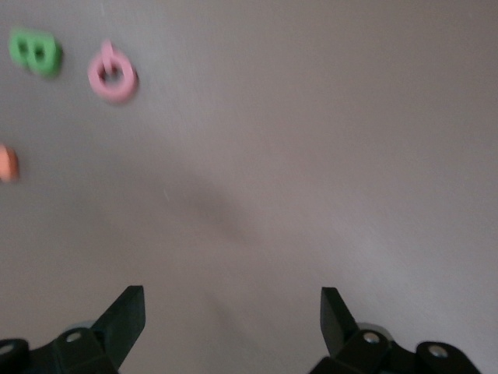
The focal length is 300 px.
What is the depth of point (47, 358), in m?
0.100
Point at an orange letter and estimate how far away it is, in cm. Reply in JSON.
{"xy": [6, 164], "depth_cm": 21.8}
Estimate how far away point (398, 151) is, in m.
0.236
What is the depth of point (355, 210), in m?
0.237
